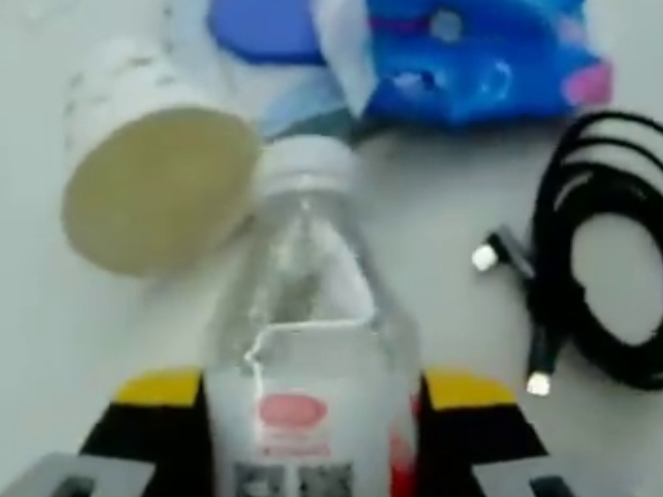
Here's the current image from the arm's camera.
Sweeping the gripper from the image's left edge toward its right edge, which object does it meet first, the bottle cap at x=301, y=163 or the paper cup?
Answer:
the paper cup
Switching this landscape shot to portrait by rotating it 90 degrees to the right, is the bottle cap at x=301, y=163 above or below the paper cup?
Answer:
below
